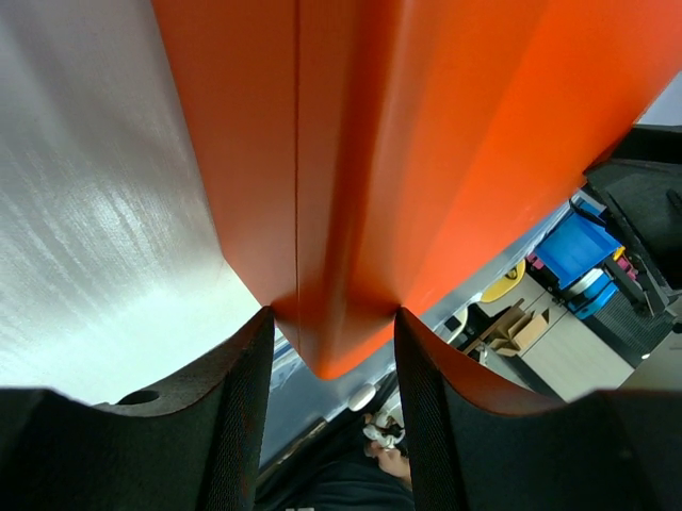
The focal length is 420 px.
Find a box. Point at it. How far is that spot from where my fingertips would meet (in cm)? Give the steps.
Where the fingertips would meet: at (332, 309), depth ≈ 14.9 cm
Box: at (522, 329), depth ≈ 252.8 cm
Ahead = object depth - fingertip depth = 252.8 - 14.9 = 237.9 cm
Right of the fingertips ≈ 110.1 cm
Down from the fingertips ≈ 41.7 cm
Total distance = √(ahead² + right² + down²) = √(237.9² + 110.1² + 41.7²) = 265.4 cm
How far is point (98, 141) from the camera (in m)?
0.10
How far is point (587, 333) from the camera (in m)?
3.65
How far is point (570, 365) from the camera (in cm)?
345.4
